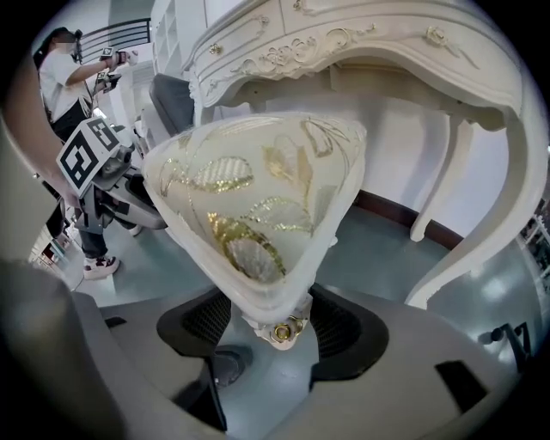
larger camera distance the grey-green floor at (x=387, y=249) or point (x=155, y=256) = Point (x=155, y=256)
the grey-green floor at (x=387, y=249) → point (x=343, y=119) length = 23.4 inches
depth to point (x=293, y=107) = 21.2 inches
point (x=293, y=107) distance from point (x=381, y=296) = 35.3 inches
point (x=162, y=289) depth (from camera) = 16.7 inches
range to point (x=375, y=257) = 16.4 inches
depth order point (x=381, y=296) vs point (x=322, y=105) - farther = Point (x=322, y=105)
